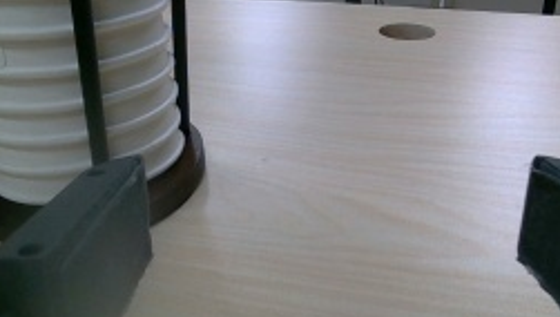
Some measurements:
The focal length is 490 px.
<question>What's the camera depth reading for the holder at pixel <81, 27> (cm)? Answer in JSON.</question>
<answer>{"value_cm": 16.0}</answer>
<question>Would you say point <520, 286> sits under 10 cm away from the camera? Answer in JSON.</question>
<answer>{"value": false}</answer>
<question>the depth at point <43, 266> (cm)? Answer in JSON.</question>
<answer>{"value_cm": 6.4}</answer>
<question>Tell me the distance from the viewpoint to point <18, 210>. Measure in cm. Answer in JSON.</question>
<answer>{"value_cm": 19.8}</answer>
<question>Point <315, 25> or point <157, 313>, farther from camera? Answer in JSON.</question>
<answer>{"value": "point <315, 25>"}</answer>
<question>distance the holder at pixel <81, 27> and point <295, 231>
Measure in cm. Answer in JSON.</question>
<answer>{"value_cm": 11.2}</answer>
